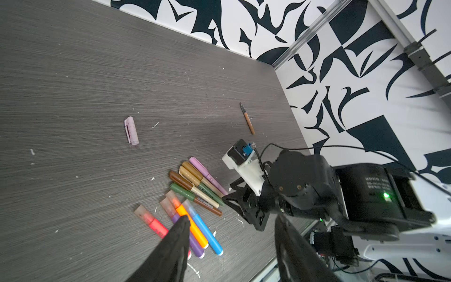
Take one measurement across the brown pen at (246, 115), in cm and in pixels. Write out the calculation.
Real span ≈ 12.3 cm
Edge pixels: (240, 102), (254, 134)
Span in pixels = √((254 - 240)² + (134 - 102)²) = 35 px
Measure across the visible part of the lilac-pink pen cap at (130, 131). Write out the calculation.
Real span ≈ 5.7 cm
Edge pixels: (127, 117), (134, 145)
Span in pixels = √((134 - 127)² + (145 - 117)²) = 29 px
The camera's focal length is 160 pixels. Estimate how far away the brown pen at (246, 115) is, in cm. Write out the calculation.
Distance from the camera = focal length × real span / span in pixels = 160 × 12.3 / 35 = 56.2 cm
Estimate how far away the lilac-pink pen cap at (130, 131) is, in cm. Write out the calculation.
Distance from the camera = focal length × real span / span in pixels = 160 × 5.7 / 29 = 31.4 cm
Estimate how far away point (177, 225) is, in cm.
8.1
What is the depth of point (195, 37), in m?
0.627
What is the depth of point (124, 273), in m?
0.252
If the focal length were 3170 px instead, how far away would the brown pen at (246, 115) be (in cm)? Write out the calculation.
Distance from the camera = focal length × real span / span in pixels = 3170 × 12.3 / 35 = 1114.0 cm
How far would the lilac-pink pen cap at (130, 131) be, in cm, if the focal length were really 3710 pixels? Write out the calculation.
Distance from the camera = focal length × real span / span in pixels = 3710 × 5.7 / 29 = 729.2 cm
